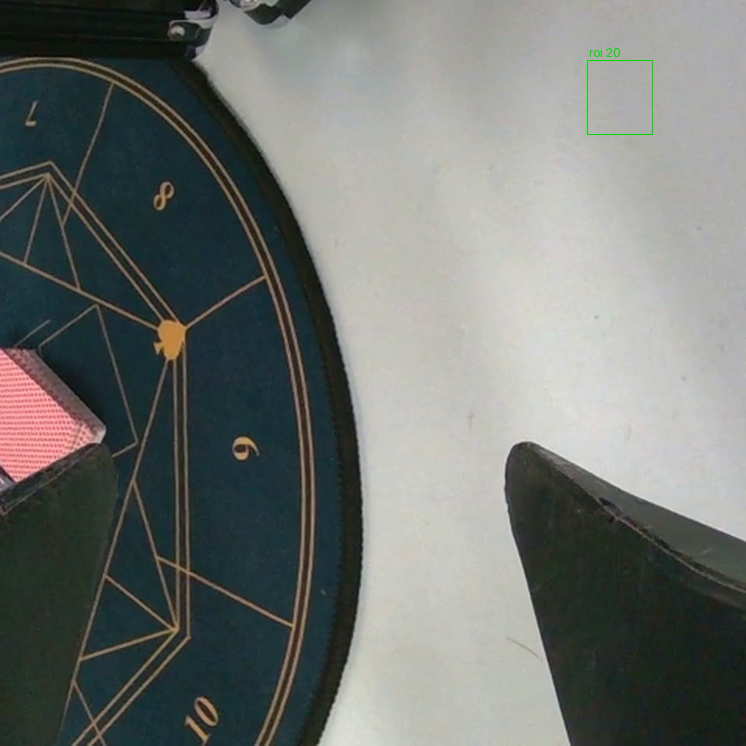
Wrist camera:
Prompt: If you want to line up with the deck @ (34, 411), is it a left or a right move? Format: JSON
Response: {"answer": "left"}

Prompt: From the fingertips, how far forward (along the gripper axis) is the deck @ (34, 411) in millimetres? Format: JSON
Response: {"answer_mm": 155}

